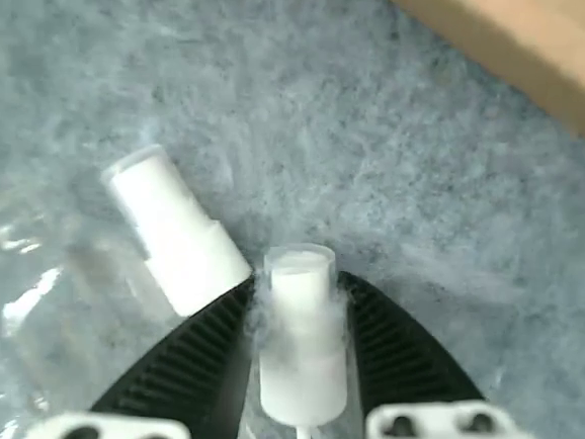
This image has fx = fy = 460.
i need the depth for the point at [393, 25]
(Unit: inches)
4.2 inches
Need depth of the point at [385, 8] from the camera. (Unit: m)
0.106 metres
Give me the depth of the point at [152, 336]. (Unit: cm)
14.3 centimetres
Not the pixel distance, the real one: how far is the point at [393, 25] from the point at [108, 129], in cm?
7.7 centimetres
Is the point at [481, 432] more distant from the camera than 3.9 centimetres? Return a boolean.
true
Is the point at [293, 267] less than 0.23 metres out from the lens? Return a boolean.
true
